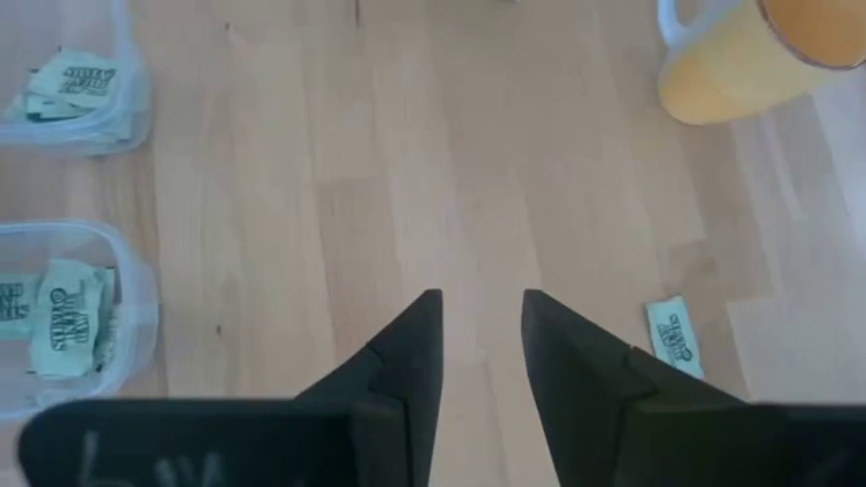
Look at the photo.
Tell me whether the cup at pixel <759, 49> sits left of the fingers. Return a boolean.
False
Looking down from my wrist, is the pale green packet at pixel <71, 290> off to my left? Return a boolean.
True
How far away along the pointing direction is the pale green packet at pixel <71, 290> from the gripper fingertips?
Approx. 107mm.
Tell me the along-axis distance from the gripper's tips to the cup at pixel <759, 49>.
186mm.
